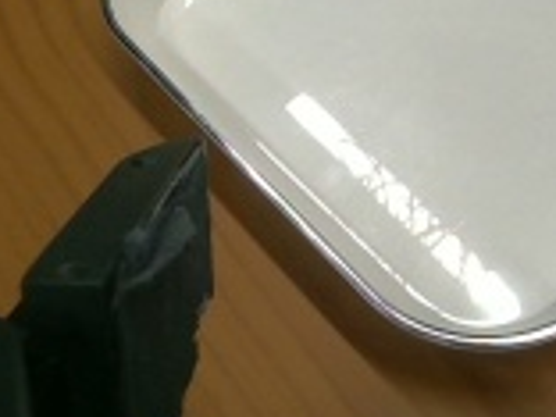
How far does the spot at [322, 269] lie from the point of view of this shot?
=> 6.7 inches
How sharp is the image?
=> Rather blurry and low-resolution
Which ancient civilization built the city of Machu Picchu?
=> The Inca civilization built Machu Picchu.
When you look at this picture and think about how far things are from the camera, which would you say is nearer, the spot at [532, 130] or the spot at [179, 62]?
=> the spot at [532, 130]
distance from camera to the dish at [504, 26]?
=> 7.4 inches
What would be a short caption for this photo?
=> Dark gripper beside a white tray on wood
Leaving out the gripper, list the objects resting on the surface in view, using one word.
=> Tray
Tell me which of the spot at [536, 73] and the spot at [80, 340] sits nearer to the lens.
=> the spot at [80, 340]
